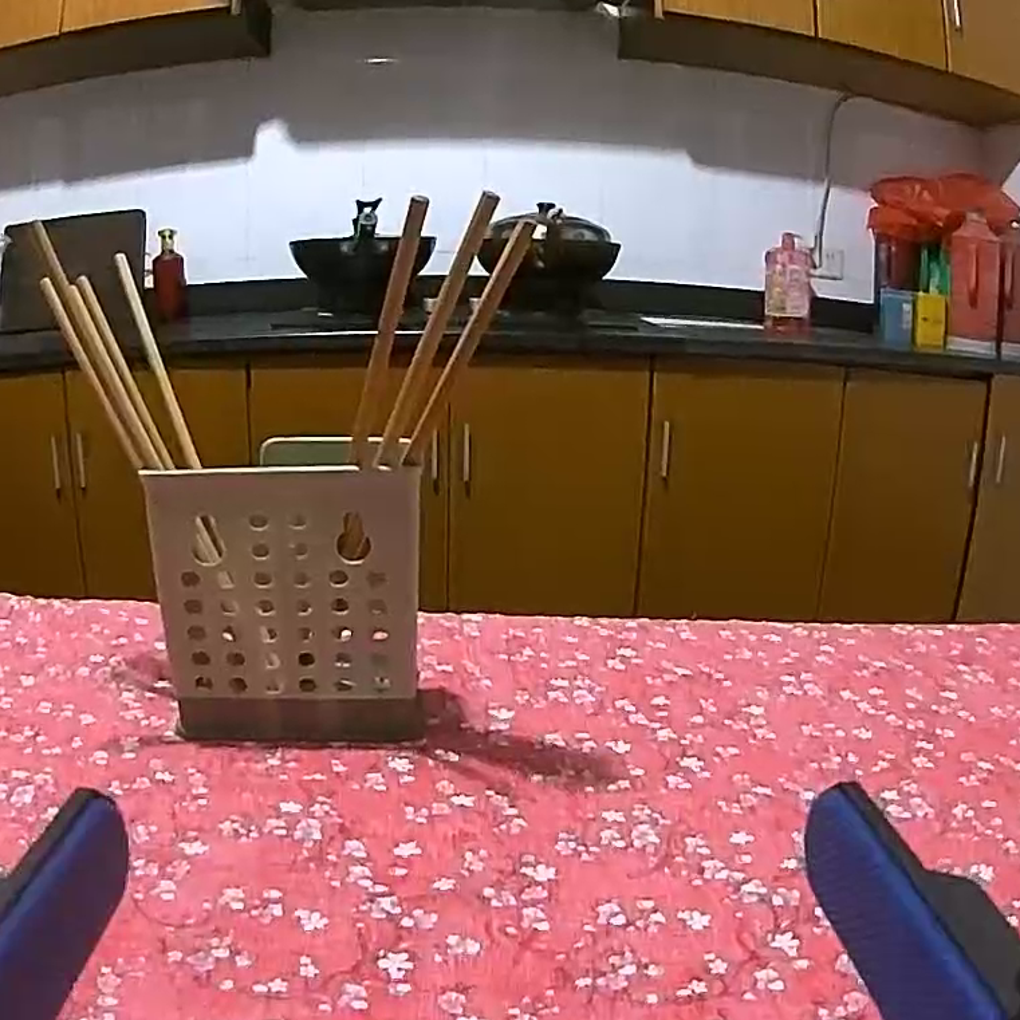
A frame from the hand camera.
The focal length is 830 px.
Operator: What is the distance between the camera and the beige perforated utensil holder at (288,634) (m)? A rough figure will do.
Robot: 0.39
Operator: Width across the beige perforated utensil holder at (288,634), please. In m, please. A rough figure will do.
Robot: 0.13
